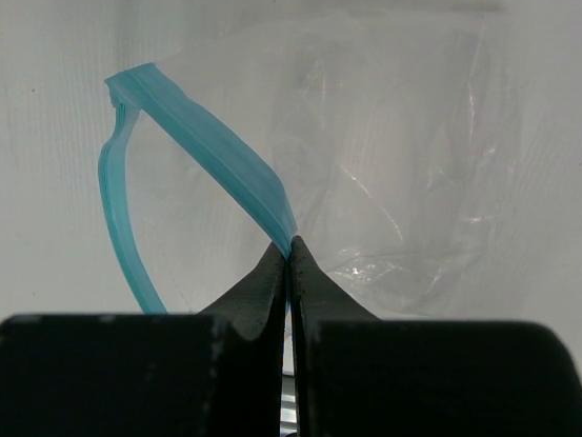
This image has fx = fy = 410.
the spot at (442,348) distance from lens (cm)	3.3
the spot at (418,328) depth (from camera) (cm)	3.5
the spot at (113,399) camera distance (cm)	3.1
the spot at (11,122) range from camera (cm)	31.0
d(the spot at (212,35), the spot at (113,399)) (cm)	29.9
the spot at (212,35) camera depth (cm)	28.9
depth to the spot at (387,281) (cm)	37.8
